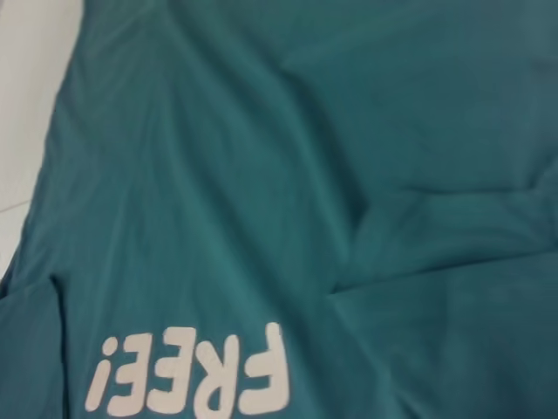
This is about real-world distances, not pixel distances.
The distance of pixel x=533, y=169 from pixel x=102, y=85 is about 46.7 centimeters.
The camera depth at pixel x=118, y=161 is 49.0 centimeters.
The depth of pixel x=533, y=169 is 24.8 centimeters.
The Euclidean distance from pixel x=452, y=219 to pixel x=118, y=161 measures 33.2 centimeters.
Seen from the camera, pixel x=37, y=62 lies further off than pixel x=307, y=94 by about 37.3 centimeters.
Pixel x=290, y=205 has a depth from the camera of 33.4 centimeters.
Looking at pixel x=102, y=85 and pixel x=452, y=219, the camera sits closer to pixel x=452, y=219.
